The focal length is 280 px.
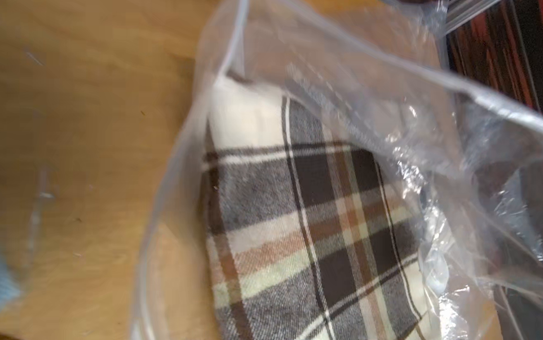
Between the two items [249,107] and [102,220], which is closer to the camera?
[102,220]

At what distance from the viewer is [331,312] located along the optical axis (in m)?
0.249

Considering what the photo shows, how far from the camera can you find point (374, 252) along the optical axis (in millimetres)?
303

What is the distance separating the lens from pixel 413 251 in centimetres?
34.5

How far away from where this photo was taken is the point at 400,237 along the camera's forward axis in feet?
1.111

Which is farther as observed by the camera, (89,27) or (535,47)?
(535,47)

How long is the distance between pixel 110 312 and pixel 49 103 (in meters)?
0.124

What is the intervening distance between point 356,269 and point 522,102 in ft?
1.732

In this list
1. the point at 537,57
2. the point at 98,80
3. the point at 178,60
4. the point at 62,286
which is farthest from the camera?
the point at 537,57

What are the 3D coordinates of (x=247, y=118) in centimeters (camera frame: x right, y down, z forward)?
(-1.8, -4.0, 24.5)

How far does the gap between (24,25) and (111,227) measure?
12.4 cm

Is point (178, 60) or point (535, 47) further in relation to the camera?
point (535, 47)

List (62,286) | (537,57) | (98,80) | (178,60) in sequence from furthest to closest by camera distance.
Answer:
(537,57) > (178,60) > (98,80) > (62,286)

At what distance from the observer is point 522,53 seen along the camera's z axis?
50.1 cm

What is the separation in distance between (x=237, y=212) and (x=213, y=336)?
0.088 metres

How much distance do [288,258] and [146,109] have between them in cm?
15.4

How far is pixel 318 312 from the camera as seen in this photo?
24.1cm

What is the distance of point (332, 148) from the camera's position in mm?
305

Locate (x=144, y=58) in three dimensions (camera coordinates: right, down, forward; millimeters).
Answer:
(-93, -77, 235)

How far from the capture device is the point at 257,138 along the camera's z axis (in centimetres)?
24.6

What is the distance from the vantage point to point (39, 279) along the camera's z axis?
6.67 inches

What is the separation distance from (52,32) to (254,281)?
0.204 meters

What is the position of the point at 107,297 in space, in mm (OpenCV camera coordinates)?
(-98, 74, 182)
